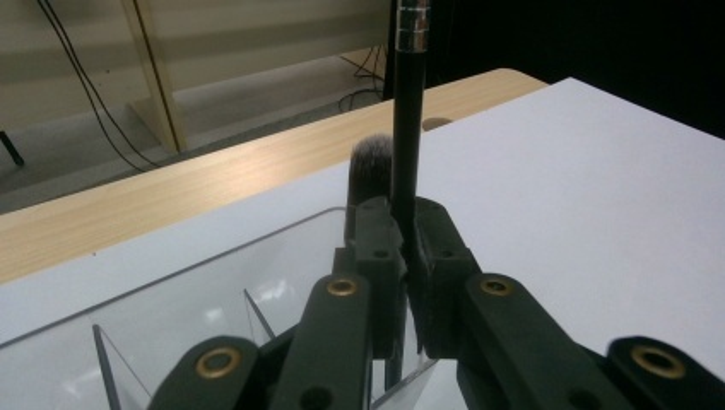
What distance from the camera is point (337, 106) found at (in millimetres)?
1770

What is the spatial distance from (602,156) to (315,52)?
4.507 feet

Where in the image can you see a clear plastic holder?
[206,282]

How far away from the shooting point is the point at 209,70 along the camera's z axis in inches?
50.98

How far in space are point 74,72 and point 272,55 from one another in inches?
25.19

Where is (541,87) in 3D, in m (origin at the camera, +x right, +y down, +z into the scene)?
(0.264, -0.171, 0.540)

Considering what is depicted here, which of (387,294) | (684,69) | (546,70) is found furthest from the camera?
(546,70)

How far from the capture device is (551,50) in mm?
1036

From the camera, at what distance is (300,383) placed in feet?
0.162

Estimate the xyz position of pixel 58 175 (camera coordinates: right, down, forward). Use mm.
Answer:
(-1037, -100, 1259)

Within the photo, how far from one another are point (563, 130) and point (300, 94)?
1.550 meters

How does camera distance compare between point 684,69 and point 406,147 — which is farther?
point 684,69

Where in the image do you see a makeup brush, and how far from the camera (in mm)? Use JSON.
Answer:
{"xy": [404, 128], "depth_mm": 87}

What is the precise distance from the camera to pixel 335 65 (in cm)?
205.7

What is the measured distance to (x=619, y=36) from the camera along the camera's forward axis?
2.884ft

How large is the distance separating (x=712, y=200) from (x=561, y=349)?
0.407 meters

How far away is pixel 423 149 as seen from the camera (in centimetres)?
35.5

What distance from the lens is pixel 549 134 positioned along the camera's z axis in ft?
1.324

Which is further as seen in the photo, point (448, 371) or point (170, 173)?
point (170, 173)
